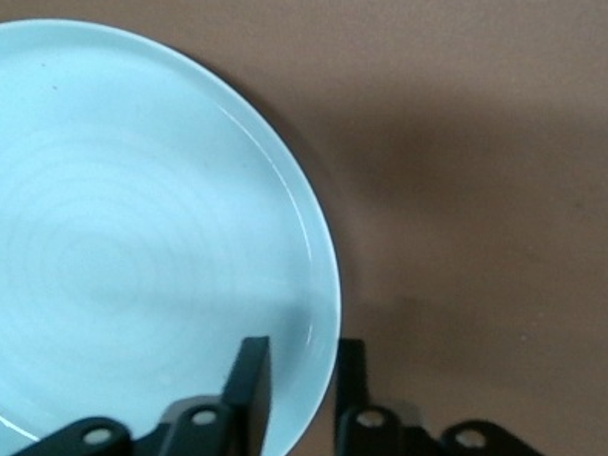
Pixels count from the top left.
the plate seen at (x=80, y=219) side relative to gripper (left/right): Left
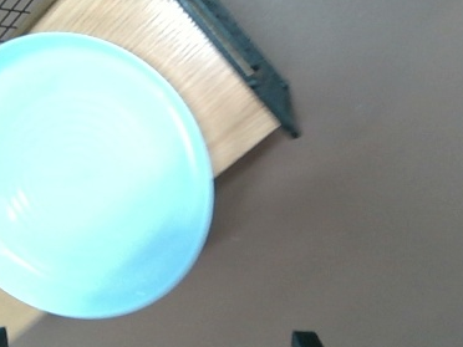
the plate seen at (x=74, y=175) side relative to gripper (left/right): Left
